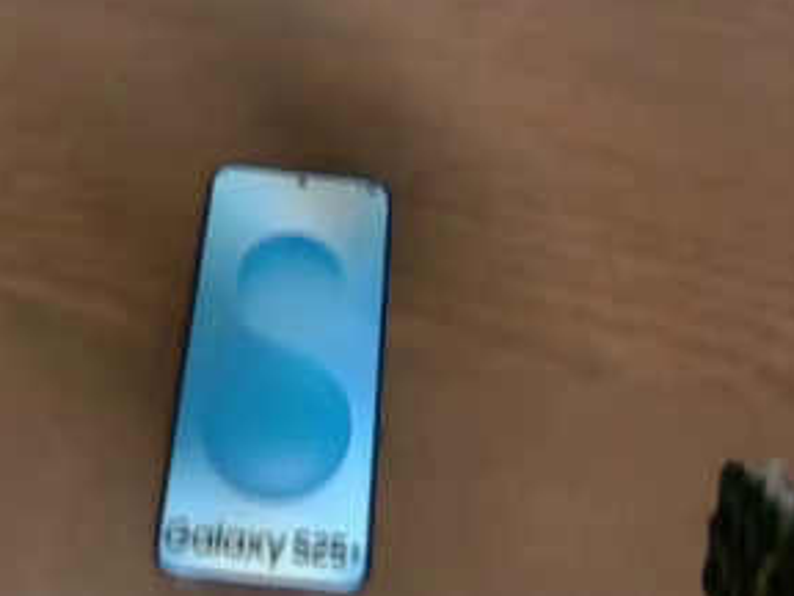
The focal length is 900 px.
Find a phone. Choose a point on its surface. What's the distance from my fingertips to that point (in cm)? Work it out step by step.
Where the fingertips would meet: at (301, 523), depth ≈ 9.5 cm
Phone: at (268, 492), depth ≈ 31.5 cm
Ahead = object depth - fingertip depth = 31.5 - 9.5 = 22.0 cm
Right of the fingertips ≈ -1.4 cm
Down from the fingertips ≈ 6.7 cm
Total distance = √(ahead² + right² + down²) = √(22.0² + (-1.4)² + 6.7²) = 23.0 cm
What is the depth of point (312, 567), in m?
0.31
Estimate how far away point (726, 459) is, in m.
0.34
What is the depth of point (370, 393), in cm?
33.3
